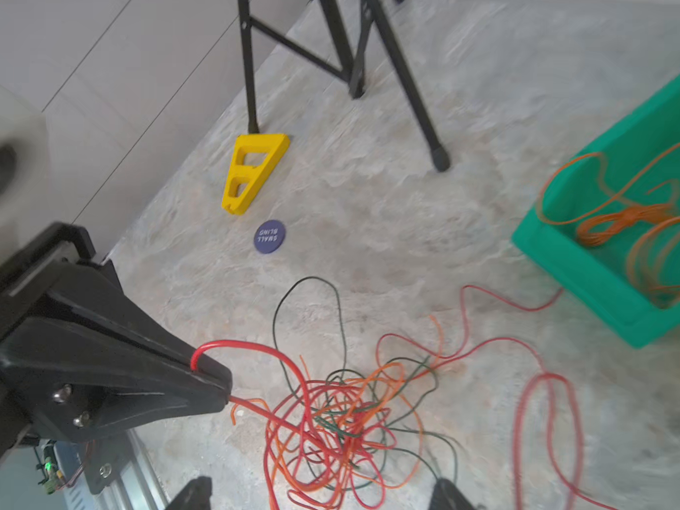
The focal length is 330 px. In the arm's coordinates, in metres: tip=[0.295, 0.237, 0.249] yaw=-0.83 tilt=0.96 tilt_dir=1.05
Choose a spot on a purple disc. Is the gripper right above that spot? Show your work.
Purple disc: pixel (269, 234)
Where the gripper would land: (426, 476)
Error right in the picture ≈ -0.175 m
Error up in the picture ≈ 0.285 m
Picture right, in the arm's axes = (cos(yaw), sin(yaw)) = (cos(-0.83), sin(-0.83)) = (0.675, -0.738)
Picture up, in the arm's axes = (-sin(yaw), cos(yaw)) = (0.738, 0.675)
Move = error right × picture right + error up × picture up = -0.175 × (0.675, -0.738) + 0.285 × (0.738, 0.675) = (0.092, 0.322) m
Target = tip + move = (0.295, 0.237) + (0.092, 0.322) = (0.387, 0.559) m
Distance to move = √(0.092² + 0.322²) = 0.335 m
Lined up (within 0.02 m)? 0.335 ≥ 0.02, so no
